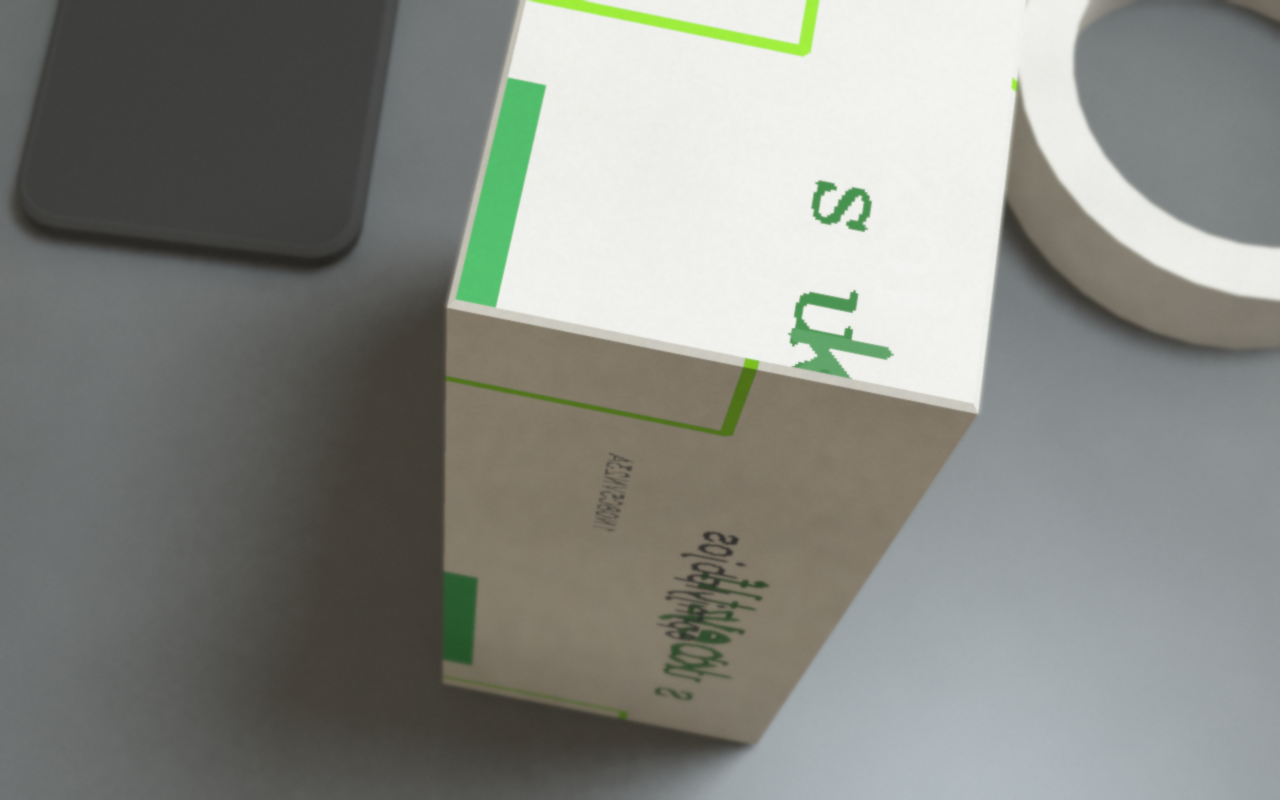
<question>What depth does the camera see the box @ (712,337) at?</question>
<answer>about 220 millimetres</answer>
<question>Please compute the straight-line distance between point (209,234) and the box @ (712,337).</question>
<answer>about 200 millimetres</answer>
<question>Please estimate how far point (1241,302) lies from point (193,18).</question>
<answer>about 222 millimetres</answer>
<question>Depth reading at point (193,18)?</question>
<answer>about 413 millimetres</answer>
